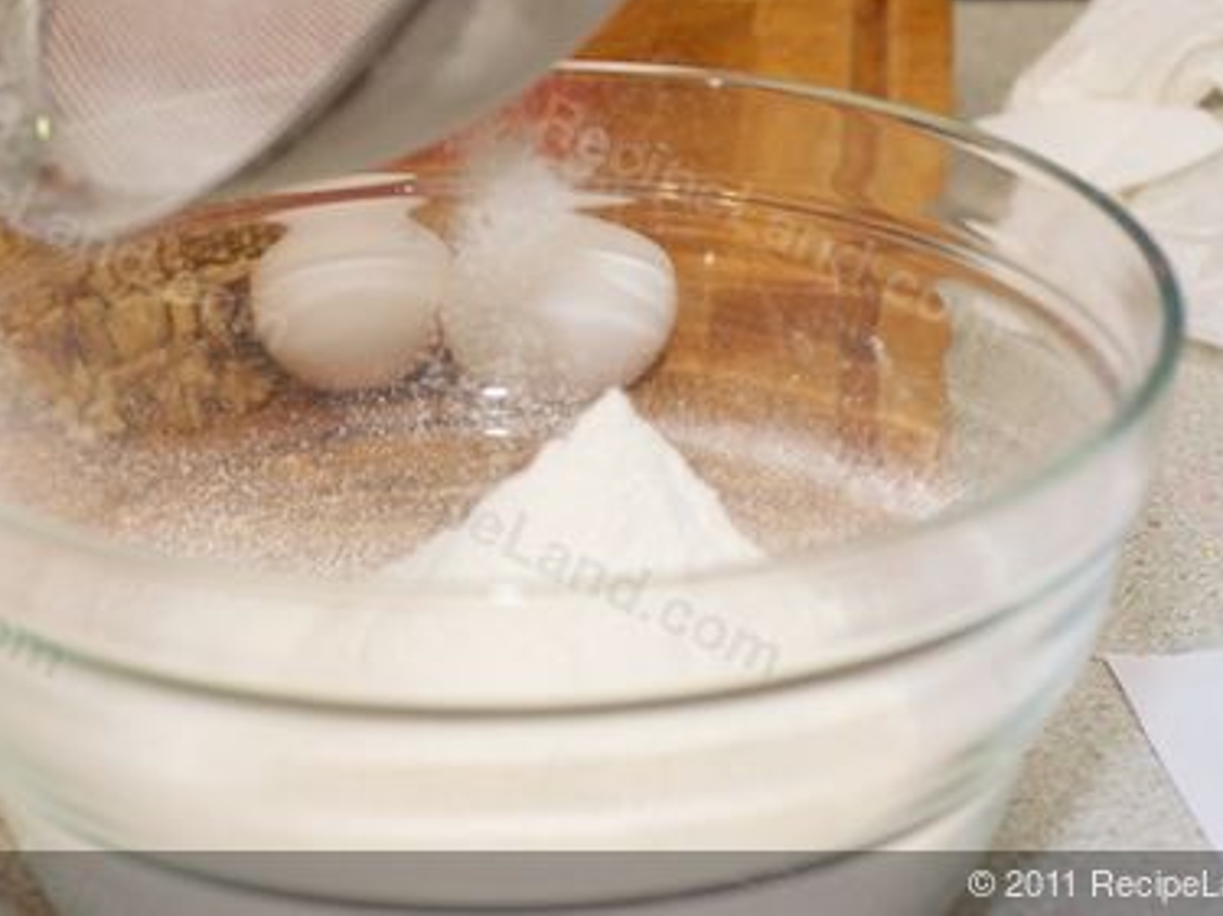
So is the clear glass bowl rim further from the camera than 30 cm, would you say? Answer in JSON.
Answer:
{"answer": true}
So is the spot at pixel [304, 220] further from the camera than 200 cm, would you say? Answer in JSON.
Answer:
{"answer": false}
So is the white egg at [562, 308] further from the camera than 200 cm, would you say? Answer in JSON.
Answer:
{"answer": false}
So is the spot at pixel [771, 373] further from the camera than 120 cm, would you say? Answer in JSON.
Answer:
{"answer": false}
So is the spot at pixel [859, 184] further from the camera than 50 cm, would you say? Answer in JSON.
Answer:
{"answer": true}
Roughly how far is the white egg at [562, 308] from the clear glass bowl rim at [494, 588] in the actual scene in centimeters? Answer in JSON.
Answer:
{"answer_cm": 20.9}
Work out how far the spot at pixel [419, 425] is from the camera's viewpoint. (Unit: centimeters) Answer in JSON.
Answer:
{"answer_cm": 93.6}
